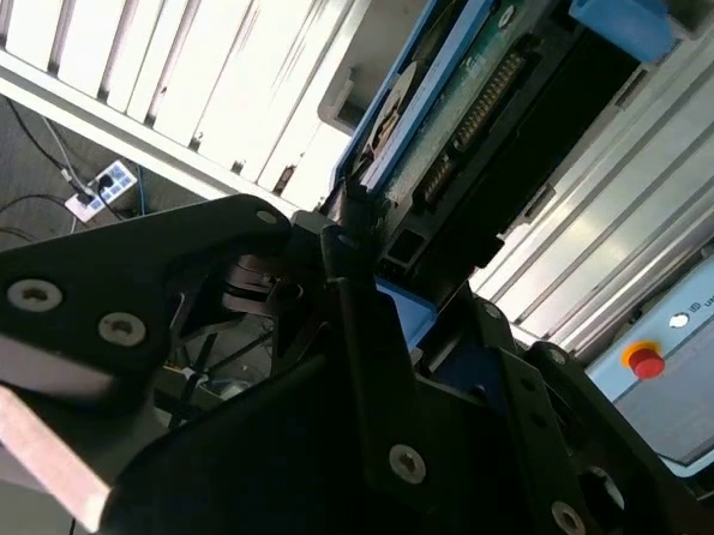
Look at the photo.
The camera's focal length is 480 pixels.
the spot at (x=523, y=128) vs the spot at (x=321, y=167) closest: The spot at (x=523, y=128).
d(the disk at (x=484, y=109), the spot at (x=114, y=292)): 8.2 centimetres.
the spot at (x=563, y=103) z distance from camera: 9.8 centimetres.
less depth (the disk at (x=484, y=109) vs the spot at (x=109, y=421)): The spot at (x=109, y=421).
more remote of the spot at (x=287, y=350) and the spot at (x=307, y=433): The spot at (x=287, y=350).
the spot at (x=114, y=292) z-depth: 7.3 centimetres.
